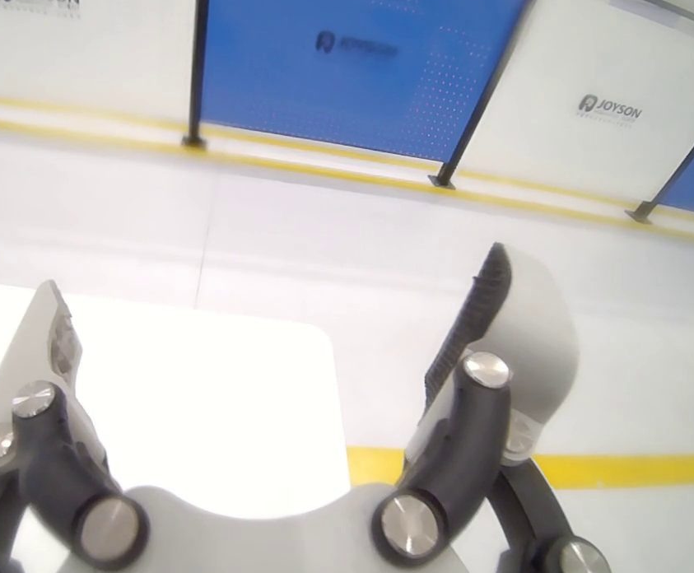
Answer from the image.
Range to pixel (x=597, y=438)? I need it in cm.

About 136.0cm from the camera.

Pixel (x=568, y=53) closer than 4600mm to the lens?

yes

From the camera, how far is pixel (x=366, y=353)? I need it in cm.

I'd say 132.6cm.

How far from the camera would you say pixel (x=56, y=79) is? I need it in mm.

Roughly 1693mm.

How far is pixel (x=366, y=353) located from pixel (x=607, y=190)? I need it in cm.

roughly 233.0cm

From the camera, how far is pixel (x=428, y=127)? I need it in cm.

The camera is 223.0cm from pixel (x=428, y=127).

